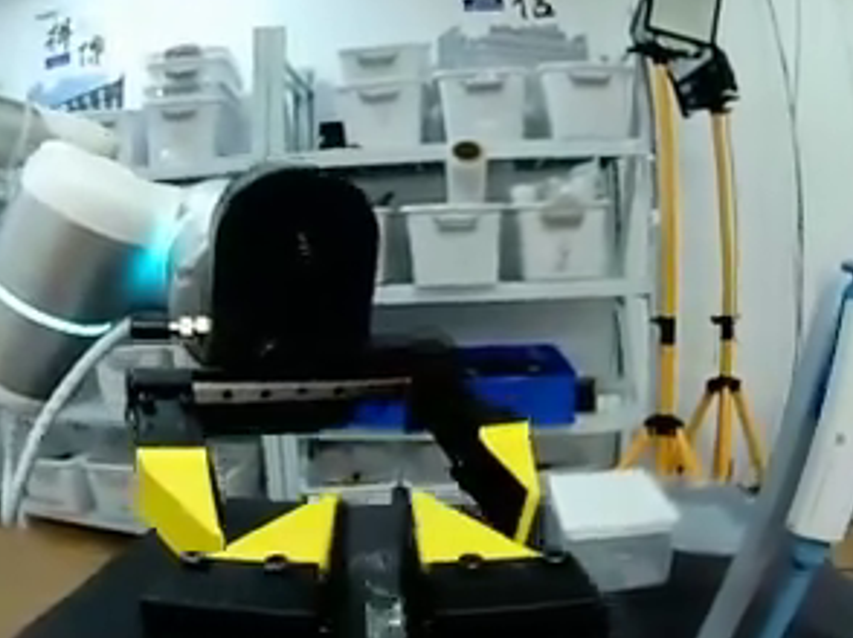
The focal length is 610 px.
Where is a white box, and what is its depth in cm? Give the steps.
Pixel: (454, 236)
Edge pixels: (410, 245), (497, 245)
Size in the image = 497 - 410 = 87 px
Actual size ~ 24.8 cm
Distance = focal length * actual size / size in the image = 610 * 24.8 / 87 = 173.9 cm
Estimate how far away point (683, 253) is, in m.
2.145
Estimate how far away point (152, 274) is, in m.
0.371
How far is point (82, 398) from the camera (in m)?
2.128
